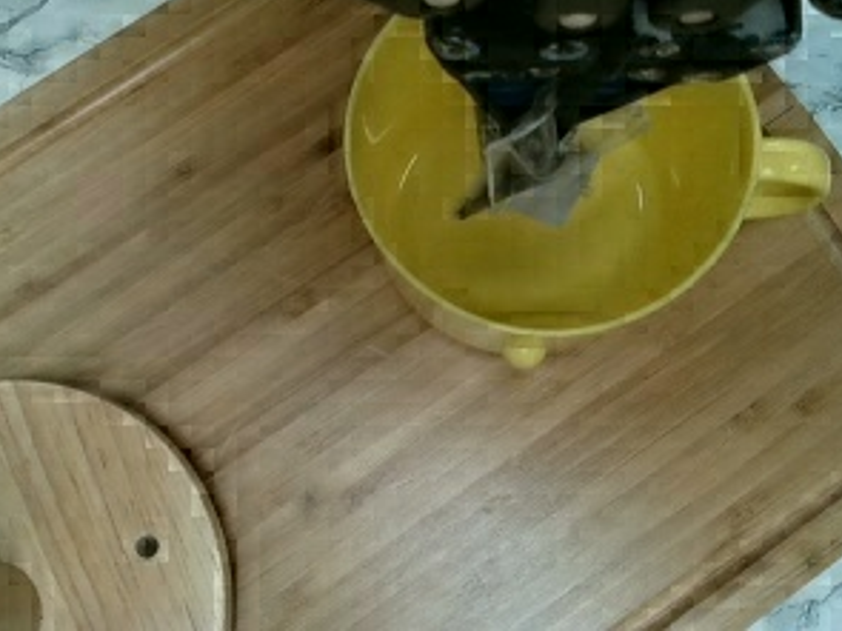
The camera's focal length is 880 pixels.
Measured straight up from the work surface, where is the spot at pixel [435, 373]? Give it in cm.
1.9 cm

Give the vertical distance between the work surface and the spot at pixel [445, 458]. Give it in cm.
1.9 cm

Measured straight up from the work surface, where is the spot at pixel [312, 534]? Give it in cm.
1.9 cm

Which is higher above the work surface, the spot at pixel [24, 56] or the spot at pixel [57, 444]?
the spot at pixel [57, 444]

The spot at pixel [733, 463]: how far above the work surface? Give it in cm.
1.7 cm

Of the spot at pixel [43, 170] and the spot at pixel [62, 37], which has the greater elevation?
the spot at pixel [43, 170]

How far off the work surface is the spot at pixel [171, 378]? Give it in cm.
2.0 cm

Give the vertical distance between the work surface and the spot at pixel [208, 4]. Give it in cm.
1.9 cm

